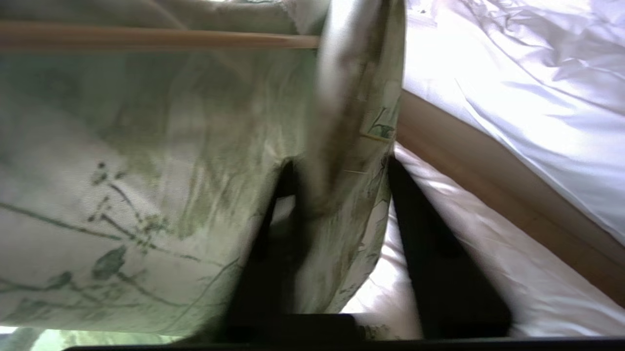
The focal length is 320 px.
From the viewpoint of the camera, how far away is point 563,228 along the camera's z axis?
1106 mm

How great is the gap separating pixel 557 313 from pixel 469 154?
1.01 meters

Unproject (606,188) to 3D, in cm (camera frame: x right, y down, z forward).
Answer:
(83.8, 2.3, 88.3)

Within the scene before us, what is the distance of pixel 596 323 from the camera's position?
1.515 feet

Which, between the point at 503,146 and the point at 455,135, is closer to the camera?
the point at 503,146

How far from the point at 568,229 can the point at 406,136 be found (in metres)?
0.89

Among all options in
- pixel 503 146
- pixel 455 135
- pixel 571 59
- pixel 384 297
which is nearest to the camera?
pixel 384 297

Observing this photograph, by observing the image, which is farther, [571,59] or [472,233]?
[571,59]

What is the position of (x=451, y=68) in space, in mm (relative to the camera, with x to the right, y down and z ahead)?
(539, -434, 1204)

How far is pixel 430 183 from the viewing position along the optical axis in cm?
68.6

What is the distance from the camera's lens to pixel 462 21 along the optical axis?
114.5 cm

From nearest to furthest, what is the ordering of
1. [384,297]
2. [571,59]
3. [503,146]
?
1. [384,297]
2. [571,59]
3. [503,146]

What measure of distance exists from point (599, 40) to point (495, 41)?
1.067ft

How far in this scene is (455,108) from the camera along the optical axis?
1288 millimetres

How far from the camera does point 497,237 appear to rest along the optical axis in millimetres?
576

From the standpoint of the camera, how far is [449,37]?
118.8cm

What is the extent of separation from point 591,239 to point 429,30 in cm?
95.3

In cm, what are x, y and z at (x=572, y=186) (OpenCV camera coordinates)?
(80.9, 1.9, 96.4)

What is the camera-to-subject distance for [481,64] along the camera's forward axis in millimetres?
1086

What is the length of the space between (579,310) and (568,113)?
0.67 m

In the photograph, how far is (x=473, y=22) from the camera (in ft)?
3.70

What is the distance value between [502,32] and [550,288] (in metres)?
0.94

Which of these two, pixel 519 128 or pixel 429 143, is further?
pixel 429 143
